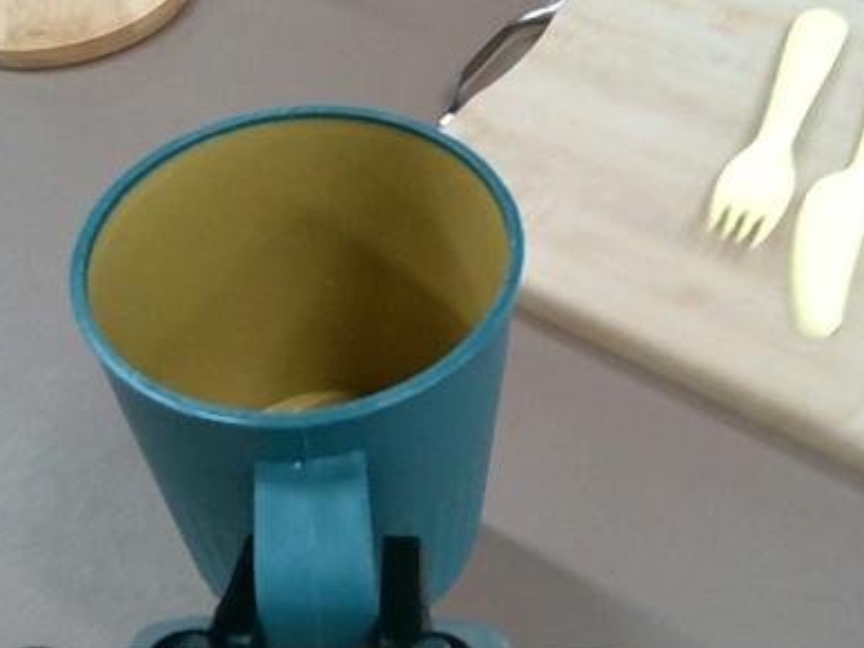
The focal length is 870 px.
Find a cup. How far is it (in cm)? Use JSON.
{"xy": [297, 275], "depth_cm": 21.0}
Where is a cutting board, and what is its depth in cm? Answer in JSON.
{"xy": [613, 128], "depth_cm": 35.2}
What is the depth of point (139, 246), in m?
0.17
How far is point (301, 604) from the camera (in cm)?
12.6
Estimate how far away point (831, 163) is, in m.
0.33
